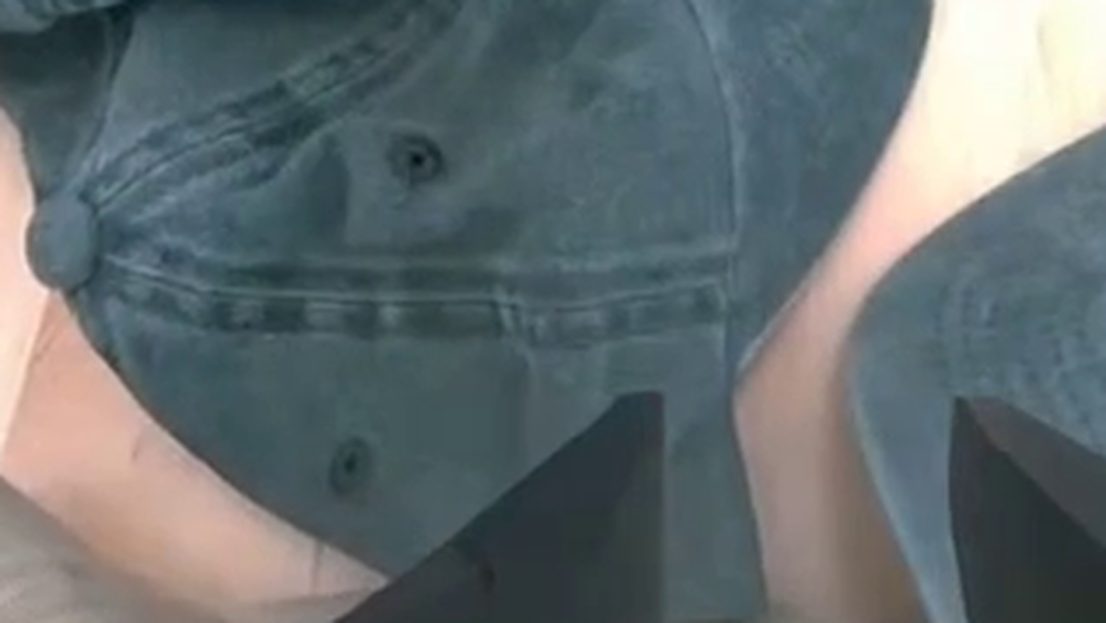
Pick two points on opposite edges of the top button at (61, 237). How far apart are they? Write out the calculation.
Actual size ~ 1.6 cm
Opposite edges: (61, 197), (61, 288)
Size in pixels = 288 - 197 = 91 px
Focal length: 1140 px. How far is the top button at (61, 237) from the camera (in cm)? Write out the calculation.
Distance = focal length * actual size / size in pixels = 1140 * 1.6 / 91 = 20.0 cm
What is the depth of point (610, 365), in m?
0.200
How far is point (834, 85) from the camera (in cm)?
22.0
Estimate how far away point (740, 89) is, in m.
0.212
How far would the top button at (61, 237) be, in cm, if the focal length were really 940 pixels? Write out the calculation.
Distance = focal length * actual size / size in pixels = 940 * 1.6 / 91 = 16.5 cm
